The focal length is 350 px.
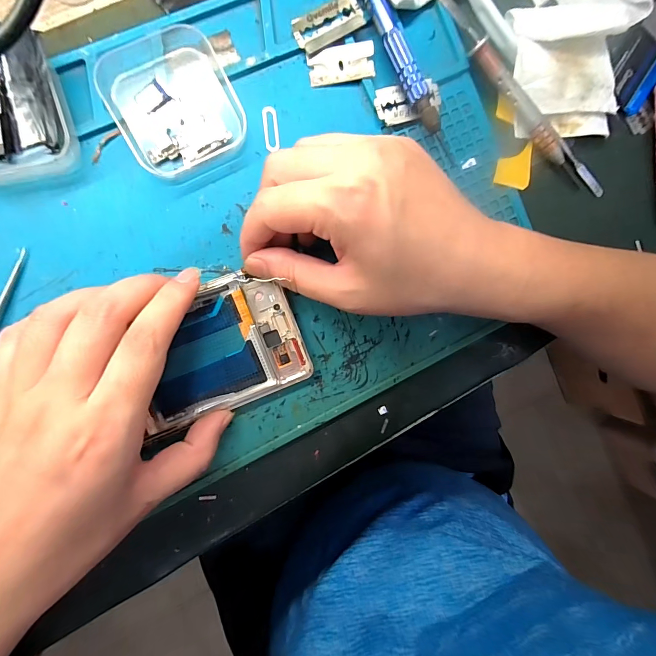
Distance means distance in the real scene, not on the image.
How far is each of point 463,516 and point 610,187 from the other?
305 mm

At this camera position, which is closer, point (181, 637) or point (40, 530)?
point (40, 530)

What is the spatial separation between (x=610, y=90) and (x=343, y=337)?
24.2cm

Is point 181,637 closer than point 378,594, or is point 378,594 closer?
point 378,594

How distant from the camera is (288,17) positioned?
205 mm

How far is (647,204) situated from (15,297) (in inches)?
16.35

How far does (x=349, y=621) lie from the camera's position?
28.0 cm

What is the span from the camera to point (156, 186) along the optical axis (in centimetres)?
20.3

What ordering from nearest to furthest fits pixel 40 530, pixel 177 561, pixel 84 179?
pixel 40 530, pixel 84 179, pixel 177 561

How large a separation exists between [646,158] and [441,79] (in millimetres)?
162

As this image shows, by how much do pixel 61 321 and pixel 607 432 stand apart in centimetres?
135.0

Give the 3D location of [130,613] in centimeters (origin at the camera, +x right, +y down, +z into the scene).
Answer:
(-56.6, 81.7, 100.5)

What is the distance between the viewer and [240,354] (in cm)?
21.5

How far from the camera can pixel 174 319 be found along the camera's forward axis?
170 millimetres

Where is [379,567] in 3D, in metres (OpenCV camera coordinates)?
(0.046, 0.213, 0.313)

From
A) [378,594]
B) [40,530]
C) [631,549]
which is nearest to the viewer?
[40,530]

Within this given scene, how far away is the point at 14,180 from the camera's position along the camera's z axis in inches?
7.42

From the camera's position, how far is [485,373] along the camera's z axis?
243 mm

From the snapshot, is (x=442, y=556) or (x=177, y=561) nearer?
(x=177, y=561)

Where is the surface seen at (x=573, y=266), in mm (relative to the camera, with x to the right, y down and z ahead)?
(126, -32, 181)

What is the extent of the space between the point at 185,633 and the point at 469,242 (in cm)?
135.6

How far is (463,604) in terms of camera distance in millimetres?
285

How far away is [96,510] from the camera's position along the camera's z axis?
0.487 feet
